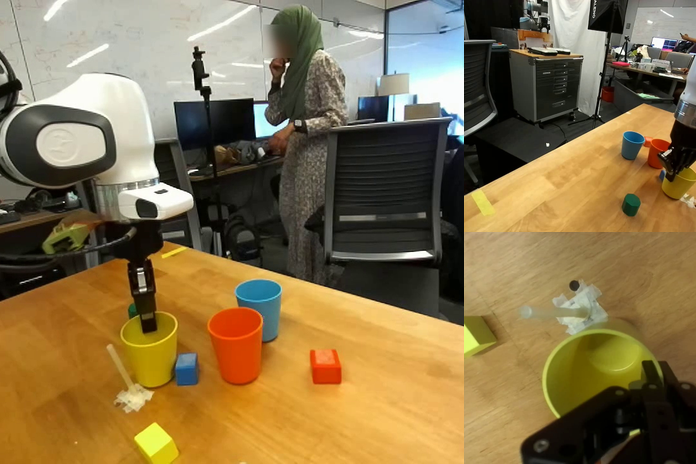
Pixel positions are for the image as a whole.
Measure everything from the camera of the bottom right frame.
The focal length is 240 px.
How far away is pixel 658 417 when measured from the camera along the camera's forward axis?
9.1cm

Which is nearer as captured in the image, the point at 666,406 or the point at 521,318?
the point at 666,406

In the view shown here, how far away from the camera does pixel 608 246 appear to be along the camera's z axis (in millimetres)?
200

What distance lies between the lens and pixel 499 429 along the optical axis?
27.8cm

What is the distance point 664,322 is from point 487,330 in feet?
0.544

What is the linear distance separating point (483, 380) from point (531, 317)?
0.513ft

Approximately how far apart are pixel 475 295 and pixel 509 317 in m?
0.035

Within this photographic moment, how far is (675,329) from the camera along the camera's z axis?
21.3cm

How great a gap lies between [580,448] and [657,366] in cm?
8.1

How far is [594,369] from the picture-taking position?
22.4 centimetres

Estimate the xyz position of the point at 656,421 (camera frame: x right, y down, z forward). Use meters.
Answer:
(0.030, 0.029, 0.089)

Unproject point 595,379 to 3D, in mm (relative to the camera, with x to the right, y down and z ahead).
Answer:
(14, 29, 214)

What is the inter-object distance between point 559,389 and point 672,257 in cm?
14.4

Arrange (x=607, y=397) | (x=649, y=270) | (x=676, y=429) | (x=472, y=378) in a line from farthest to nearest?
(x=472, y=378) → (x=649, y=270) → (x=607, y=397) → (x=676, y=429)

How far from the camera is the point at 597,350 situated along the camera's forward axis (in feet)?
0.731

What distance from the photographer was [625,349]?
0.715ft

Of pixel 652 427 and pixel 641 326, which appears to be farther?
pixel 641 326

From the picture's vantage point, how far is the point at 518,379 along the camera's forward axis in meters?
0.254

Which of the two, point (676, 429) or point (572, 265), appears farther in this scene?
point (572, 265)

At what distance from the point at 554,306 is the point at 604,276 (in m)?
0.054

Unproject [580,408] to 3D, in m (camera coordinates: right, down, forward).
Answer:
(0.000, 0.028, 0.109)

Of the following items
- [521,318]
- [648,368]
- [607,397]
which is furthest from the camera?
[521,318]

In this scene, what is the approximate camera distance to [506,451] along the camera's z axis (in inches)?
11.26
